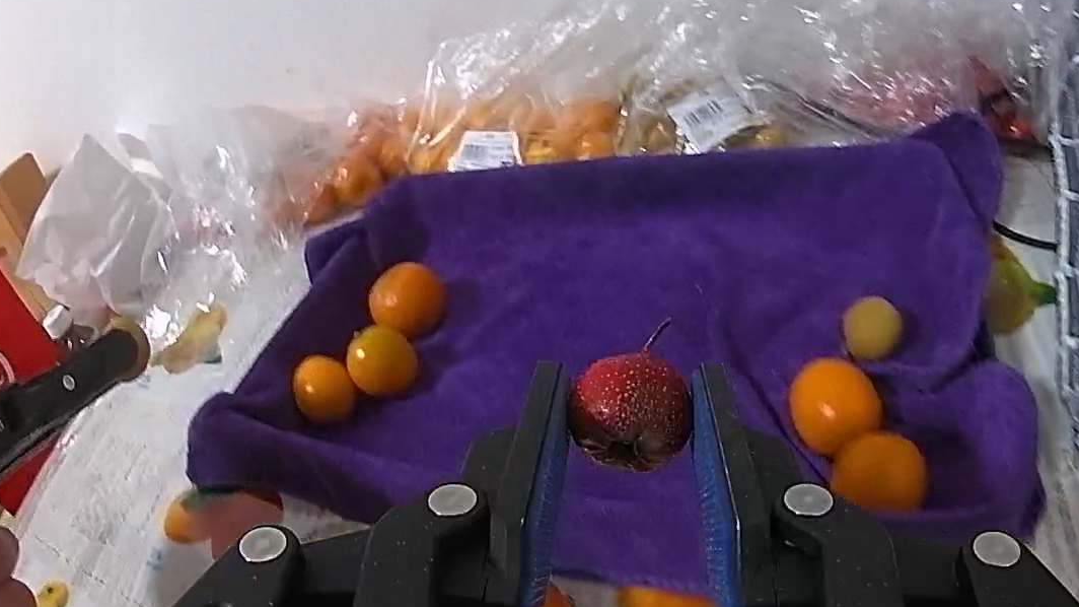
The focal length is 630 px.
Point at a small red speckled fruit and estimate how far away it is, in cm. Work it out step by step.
Location: (631, 405)
Edge pixels: (612, 356), (648, 471)
Apparent size = sqrt((648 - 612)**2 + (471 - 356)**2) = 121 px
True size ~ 2.3 cm
Depth = focal length * true size / apparent size = 630 * 2.3 / 121 = 12.0 cm
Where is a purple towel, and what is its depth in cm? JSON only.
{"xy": [669, 243], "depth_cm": 32.8}
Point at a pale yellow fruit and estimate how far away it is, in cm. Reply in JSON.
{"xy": [872, 326], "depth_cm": 22.9}
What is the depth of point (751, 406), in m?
0.23
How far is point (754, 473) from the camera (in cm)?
8.6
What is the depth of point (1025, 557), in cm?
6.2
